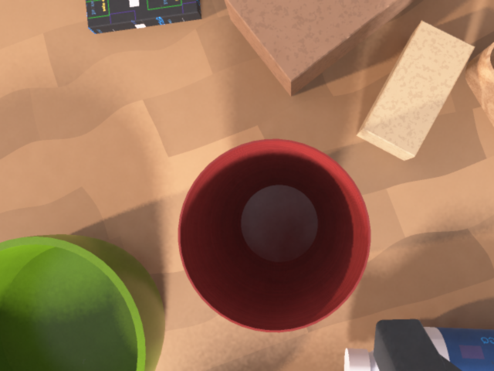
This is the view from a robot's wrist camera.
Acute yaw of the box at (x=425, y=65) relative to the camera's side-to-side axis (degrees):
61
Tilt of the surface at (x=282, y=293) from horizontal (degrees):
82
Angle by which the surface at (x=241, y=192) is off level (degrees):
76
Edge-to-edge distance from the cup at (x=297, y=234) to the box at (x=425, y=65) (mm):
47
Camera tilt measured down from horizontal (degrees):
85
